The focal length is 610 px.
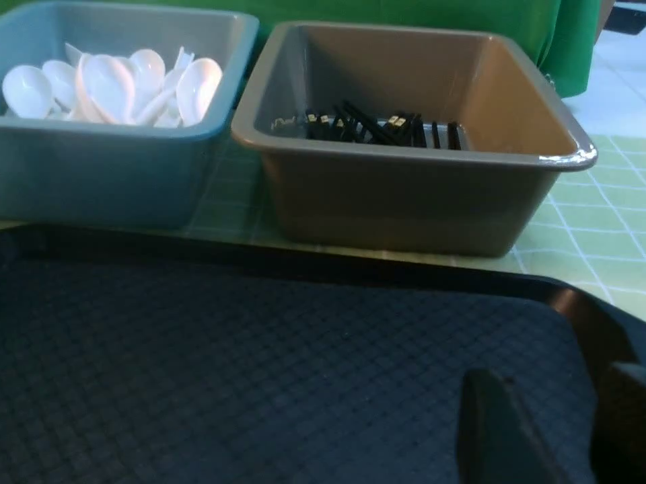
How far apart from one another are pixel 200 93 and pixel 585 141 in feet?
0.951

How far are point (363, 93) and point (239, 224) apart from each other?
0.731 ft

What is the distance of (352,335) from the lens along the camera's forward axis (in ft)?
1.081

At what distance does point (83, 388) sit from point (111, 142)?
14.4 centimetres

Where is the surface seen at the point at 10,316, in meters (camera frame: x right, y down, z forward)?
(-0.174, 0.042, 0.343)

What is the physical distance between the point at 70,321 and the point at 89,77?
0.233m

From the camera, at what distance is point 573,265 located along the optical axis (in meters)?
0.402

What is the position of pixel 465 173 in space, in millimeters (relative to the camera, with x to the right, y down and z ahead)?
(81, -39, 348)

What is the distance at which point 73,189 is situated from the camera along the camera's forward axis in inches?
15.55

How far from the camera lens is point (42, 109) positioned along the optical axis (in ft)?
1.638

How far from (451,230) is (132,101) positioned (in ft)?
0.908

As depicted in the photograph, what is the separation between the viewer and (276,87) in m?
0.464

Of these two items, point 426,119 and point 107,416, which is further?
point 426,119

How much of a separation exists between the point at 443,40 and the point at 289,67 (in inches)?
5.64

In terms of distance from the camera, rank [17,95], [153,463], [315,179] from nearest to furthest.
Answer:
[153,463], [315,179], [17,95]

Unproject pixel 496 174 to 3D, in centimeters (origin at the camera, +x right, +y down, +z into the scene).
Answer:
(9.9, -3.9, 34.7)

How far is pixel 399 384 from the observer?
0.299 meters

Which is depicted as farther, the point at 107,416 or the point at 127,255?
the point at 127,255

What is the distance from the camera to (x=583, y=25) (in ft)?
1.903

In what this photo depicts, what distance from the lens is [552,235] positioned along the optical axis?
1.423 ft

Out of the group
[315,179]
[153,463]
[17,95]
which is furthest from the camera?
[17,95]

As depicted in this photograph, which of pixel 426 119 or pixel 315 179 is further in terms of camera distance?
pixel 426 119

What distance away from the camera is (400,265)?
368 mm
